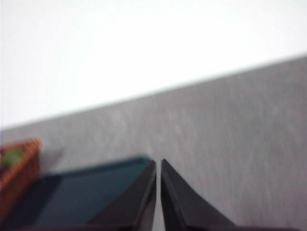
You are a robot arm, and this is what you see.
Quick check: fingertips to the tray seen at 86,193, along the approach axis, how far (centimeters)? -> approximately 20.4cm
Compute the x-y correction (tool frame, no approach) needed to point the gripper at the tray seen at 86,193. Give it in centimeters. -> 12.5cm left; 19.6cm down
